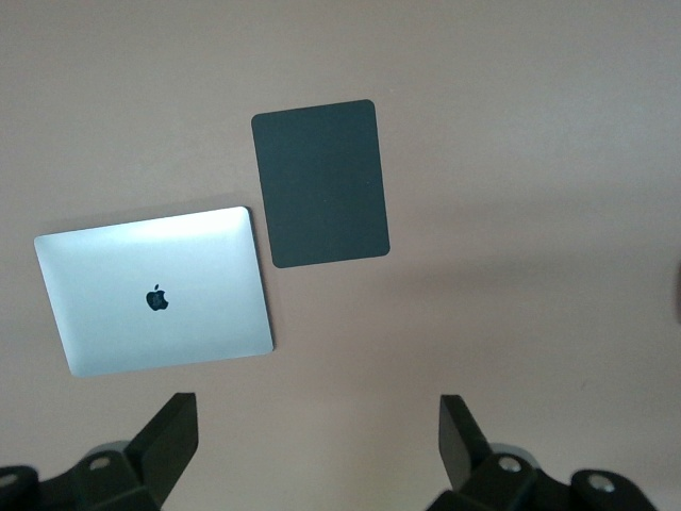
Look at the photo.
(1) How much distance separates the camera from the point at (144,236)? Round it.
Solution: 56 cm
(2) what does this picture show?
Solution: it's a view from above of a closed laptop and a dark rounded mat on a plain surface, with gripper fingers at the bottom.
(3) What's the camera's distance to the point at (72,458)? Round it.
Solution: 63 cm
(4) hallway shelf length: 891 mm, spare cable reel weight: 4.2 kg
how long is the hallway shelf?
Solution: 891 mm
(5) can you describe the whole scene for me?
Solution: a closed silver laptop with a dark apple logo lies on a plain beige surface, and a dark rectangular mat with rounded corners sits up and to the right of it. two gripper fingers poke in from the bottom edge, one on the left and one on the right. the rest of the surface is mostly empty, with some soft shadows and reflections.
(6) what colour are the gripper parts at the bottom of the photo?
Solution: they're black.
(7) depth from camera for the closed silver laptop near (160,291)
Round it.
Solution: 58 cm
